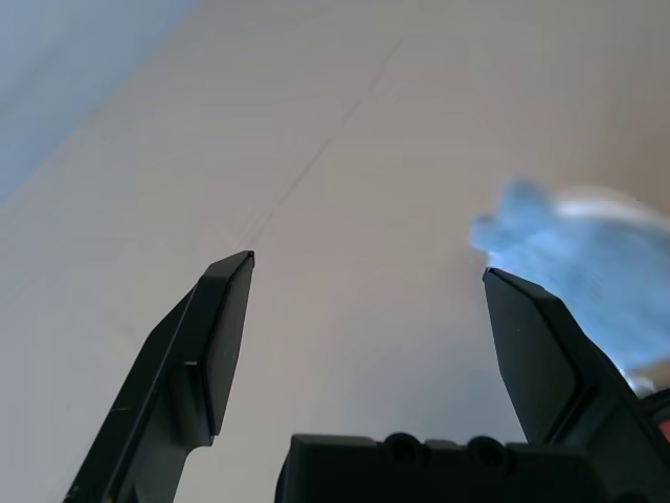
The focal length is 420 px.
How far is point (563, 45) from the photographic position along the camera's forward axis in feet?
1.08

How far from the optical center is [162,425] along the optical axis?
7.2 centimetres

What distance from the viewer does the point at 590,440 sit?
0.08 m

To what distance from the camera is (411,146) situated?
33.6 centimetres

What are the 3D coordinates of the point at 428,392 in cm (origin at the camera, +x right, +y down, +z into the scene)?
(5.3, 7.7, 23.2)

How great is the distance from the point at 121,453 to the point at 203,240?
0.32 metres

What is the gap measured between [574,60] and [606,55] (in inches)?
0.84

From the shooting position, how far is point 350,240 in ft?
1.04

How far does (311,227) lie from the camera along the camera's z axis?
0.33 m

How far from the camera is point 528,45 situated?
341mm

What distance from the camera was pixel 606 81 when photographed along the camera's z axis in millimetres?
301

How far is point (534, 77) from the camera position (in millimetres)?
327

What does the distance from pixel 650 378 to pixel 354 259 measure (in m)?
0.18

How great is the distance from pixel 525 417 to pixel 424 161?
254 millimetres

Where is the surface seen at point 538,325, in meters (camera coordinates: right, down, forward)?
(0.047, 0.016, 0.094)

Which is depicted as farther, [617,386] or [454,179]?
[454,179]

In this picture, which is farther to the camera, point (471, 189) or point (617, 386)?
point (471, 189)

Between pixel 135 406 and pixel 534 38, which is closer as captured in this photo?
pixel 135 406

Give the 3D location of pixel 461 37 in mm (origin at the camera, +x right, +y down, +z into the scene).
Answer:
(114, -196, 371)

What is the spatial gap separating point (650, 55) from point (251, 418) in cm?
38.1

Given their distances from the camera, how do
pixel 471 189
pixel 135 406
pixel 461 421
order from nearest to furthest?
1. pixel 135 406
2. pixel 461 421
3. pixel 471 189

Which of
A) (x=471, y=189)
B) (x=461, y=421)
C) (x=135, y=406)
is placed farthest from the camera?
(x=471, y=189)

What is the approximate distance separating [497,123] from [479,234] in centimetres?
10.5
